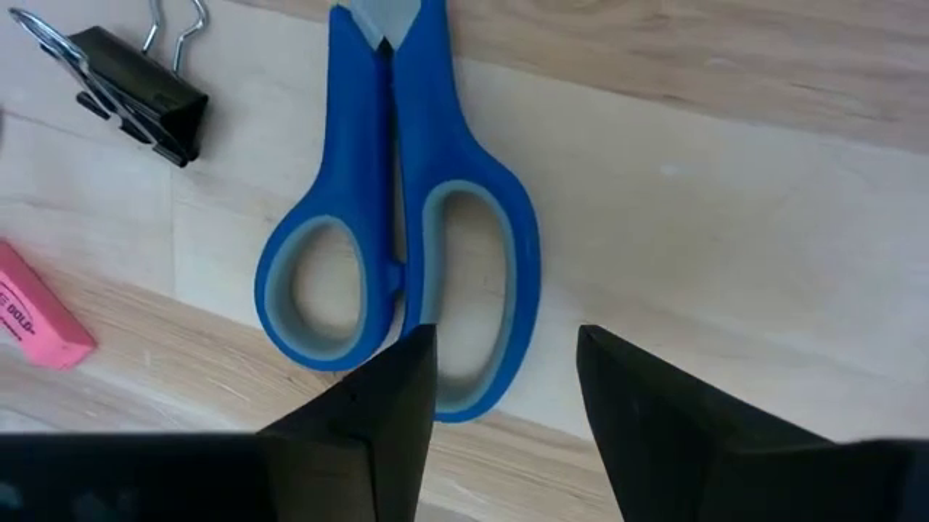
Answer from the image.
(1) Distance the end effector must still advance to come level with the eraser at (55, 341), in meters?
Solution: 0.038 m
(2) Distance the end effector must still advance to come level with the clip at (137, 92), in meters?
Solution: 0.016 m
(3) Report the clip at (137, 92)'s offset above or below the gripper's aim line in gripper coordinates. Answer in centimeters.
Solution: 5.6 cm up
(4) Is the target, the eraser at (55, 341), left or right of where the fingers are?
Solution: left
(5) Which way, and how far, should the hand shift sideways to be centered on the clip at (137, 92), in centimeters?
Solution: 8.6 cm left
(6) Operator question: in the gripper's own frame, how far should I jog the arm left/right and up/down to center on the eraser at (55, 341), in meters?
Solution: 0.145 m left, 0.020 m down
